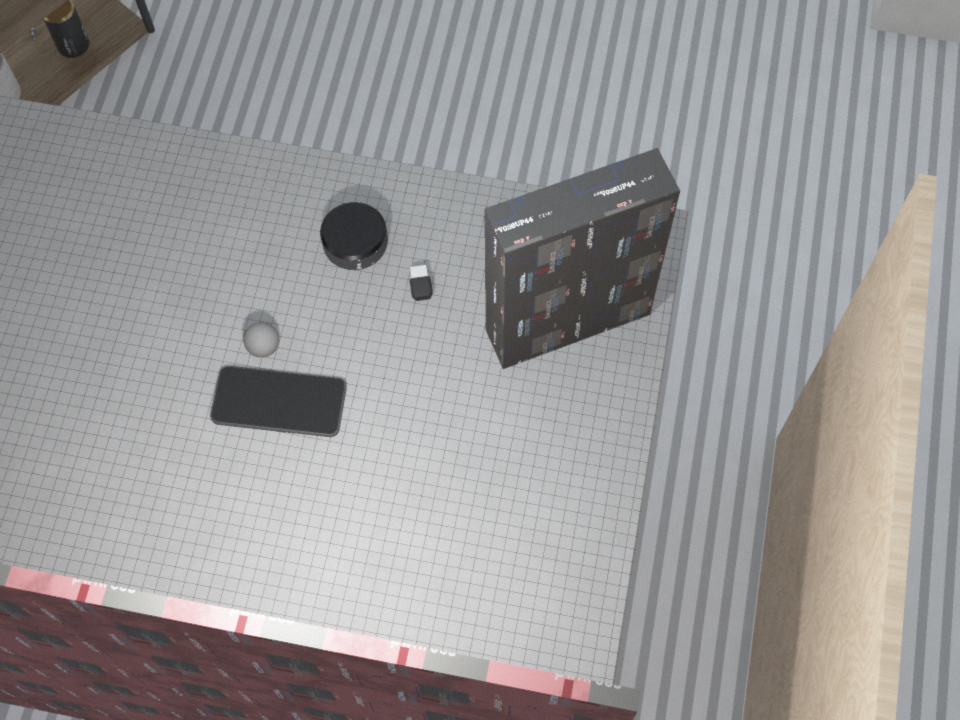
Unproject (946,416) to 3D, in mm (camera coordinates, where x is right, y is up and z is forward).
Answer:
(844, -102, 2492)

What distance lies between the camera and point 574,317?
1.657m

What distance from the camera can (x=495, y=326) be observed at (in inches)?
65.17

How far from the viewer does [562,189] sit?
146.5 centimetres

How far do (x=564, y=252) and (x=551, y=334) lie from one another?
8.14 inches

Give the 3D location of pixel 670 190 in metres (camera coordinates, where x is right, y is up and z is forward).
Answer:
(0.202, 0.180, 1.464)

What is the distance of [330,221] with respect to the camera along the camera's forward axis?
5.785ft

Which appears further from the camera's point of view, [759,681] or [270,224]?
[759,681]

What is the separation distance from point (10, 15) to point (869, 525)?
6.050 ft

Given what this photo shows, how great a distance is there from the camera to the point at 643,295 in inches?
66.12

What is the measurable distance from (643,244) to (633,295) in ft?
0.426

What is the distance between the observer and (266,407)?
5.544 feet

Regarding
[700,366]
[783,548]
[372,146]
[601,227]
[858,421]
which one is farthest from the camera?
[372,146]

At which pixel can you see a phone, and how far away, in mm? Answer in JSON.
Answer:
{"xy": [278, 401], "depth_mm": 1693}

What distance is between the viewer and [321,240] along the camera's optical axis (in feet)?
5.763

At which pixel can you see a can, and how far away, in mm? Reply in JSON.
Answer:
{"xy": [354, 236], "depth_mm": 1754}

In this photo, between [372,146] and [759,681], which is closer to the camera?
[759,681]

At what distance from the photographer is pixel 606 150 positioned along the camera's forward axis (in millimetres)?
2723

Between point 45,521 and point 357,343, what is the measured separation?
1.415ft
